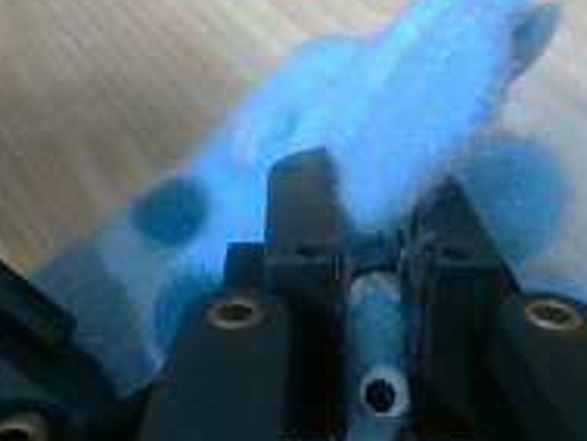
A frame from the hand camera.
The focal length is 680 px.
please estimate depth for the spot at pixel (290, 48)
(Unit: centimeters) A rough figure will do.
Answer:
20 cm
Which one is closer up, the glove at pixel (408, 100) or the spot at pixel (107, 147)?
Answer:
the glove at pixel (408, 100)
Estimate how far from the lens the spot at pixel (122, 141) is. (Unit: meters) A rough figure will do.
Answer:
0.20 m
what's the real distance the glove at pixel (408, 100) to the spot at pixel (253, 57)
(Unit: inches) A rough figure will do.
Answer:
5 in
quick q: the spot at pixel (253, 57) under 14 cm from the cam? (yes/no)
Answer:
no
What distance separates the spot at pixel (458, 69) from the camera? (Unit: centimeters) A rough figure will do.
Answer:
8 cm
